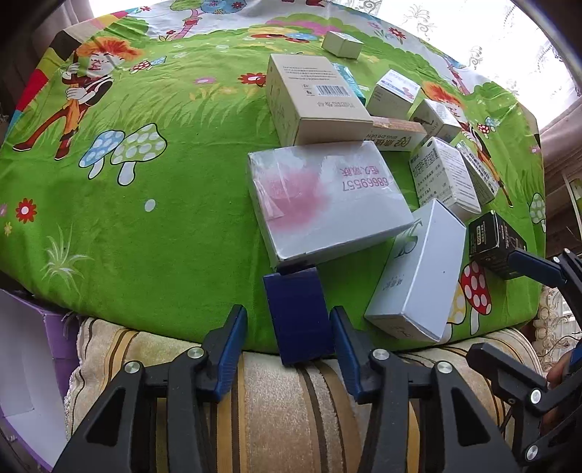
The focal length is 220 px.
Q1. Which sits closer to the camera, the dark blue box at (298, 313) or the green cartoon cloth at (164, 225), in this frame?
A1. The dark blue box.

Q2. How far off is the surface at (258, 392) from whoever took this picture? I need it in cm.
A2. Around 9.1cm.

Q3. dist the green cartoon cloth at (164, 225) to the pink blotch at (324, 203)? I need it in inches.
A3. Around 4.1in.

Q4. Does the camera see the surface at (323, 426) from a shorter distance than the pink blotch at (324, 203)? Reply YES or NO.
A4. YES.

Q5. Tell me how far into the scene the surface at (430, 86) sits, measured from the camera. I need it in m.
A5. Around 0.261m.

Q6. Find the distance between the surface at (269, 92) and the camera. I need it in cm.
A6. Around 15.7cm.

